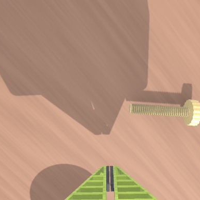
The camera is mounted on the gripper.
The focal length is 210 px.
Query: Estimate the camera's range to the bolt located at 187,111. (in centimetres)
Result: Close to 15.0 cm.
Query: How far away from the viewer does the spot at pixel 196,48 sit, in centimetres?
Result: Approximately 14.9 cm.
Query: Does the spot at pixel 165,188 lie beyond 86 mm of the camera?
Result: yes
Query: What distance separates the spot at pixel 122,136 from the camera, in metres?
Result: 0.169 m or so.
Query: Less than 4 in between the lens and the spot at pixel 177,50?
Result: no
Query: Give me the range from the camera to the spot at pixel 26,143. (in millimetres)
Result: I'd estimate 172 mm.
